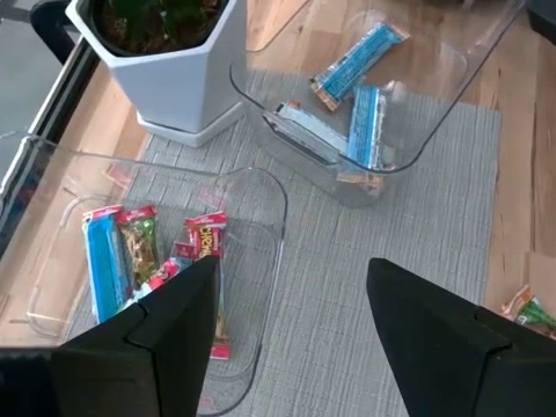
Measured in 3D, the distance from the point at (x=397, y=342) to the point at (x=553, y=258) is 34.4 cm.
In the comparison between the point at (x=397, y=342) and the point at (x=234, y=140), the closer to the camera is the point at (x=397, y=342).
Seen from the camera, the point at (x=280, y=158) lies further off than the point at (x=202, y=341) by about 31.5 cm.
The camera sees the point at (x=553, y=258) at a depth of 34.9 cm.
